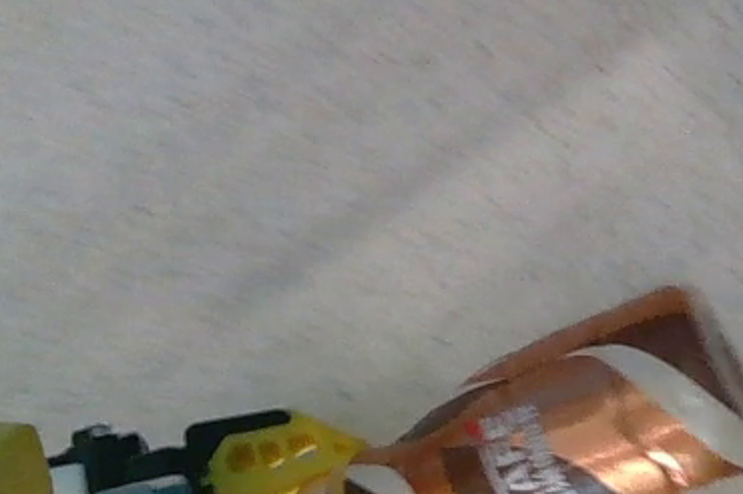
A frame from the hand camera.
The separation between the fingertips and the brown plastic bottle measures 143 mm.
